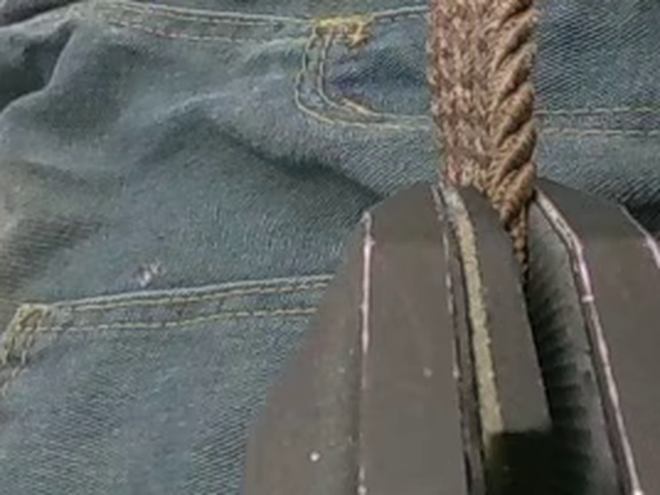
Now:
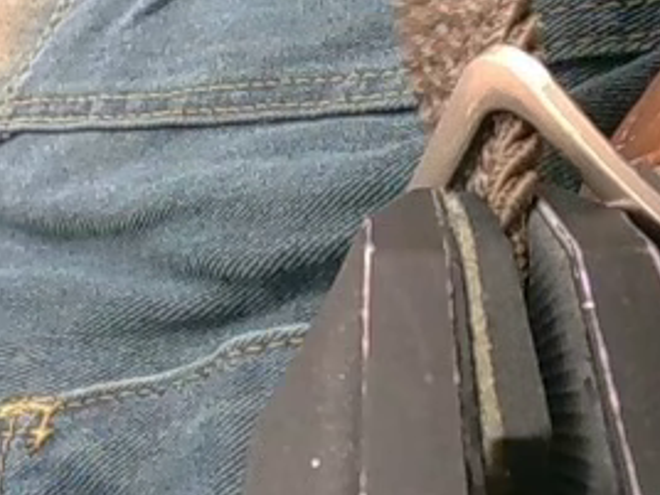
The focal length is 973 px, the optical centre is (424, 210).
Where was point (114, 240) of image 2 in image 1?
out of view
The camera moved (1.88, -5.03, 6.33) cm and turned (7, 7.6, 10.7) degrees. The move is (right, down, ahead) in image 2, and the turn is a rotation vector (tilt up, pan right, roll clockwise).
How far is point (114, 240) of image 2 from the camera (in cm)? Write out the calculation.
Same point in image 1: out of view, so can't triangulate
Estimated depth ≈ 21.6 cm
